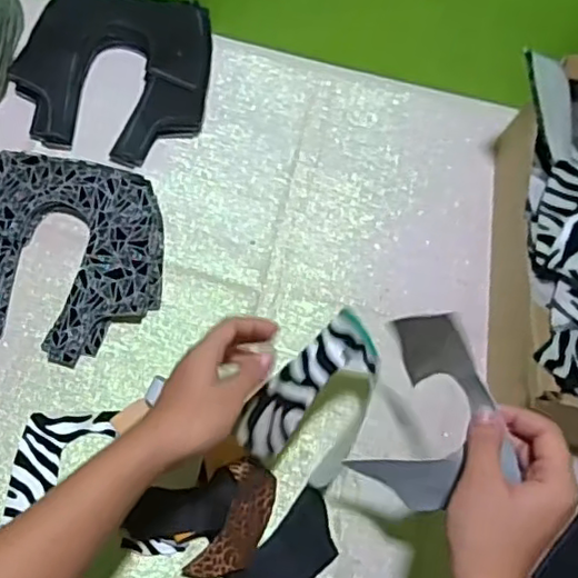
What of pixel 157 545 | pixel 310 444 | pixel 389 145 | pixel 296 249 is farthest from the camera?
pixel 389 145

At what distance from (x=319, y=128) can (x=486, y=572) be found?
1.597ft

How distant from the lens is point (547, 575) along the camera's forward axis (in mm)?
587

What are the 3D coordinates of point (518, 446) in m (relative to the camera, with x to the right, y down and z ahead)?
(0.137, 0.100, 0.435)

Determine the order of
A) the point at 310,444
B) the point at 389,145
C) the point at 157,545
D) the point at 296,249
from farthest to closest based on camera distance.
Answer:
the point at 389,145 → the point at 296,249 → the point at 310,444 → the point at 157,545

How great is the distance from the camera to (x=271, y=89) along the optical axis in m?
0.750

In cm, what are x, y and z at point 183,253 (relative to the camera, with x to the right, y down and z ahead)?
(-10.5, -3.2, 64.2)

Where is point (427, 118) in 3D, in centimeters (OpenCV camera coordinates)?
(13.5, -17.2, 76.6)

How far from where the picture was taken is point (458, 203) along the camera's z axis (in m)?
0.730

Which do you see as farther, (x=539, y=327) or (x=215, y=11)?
(x=215, y=11)

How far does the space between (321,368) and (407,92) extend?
1.295 feet

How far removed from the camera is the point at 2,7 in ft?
2.197

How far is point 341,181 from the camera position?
720 millimetres

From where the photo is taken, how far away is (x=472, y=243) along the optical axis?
2.336 ft

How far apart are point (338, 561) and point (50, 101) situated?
1.704 ft

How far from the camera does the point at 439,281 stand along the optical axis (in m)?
0.691

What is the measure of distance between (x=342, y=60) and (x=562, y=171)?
10.77 inches

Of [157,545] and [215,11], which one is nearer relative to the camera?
[157,545]

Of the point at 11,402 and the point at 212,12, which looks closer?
the point at 11,402

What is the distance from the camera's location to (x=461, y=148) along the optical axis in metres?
0.756

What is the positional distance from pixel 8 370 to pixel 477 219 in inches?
18.98

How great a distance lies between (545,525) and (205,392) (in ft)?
0.690

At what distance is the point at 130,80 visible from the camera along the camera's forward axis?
2.284 feet
